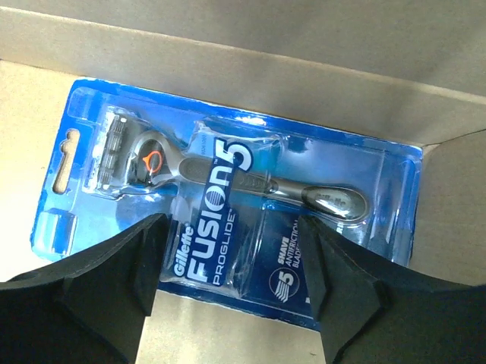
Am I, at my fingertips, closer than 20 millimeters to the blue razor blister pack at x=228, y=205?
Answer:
yes
